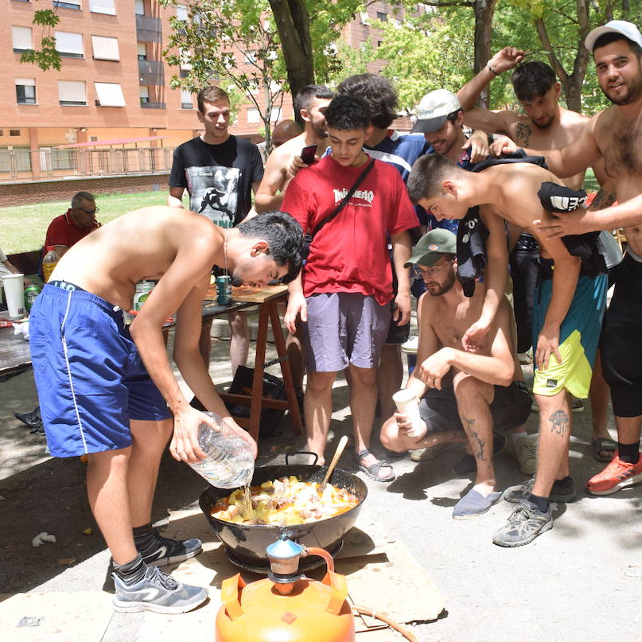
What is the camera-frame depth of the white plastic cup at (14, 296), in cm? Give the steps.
Opposite edges: (10, 273), (20, 318)
Actual size parallel to the image plane ~ 24.2 cm
Size in pixels = sqrt((20 - 10)**2 + (318 - 273)**2) = 46 px
Focal length ~ 820 px
Distance = focal length * actual size / size in pixels = 820 * 24.2 / 46 = 431.4 cm
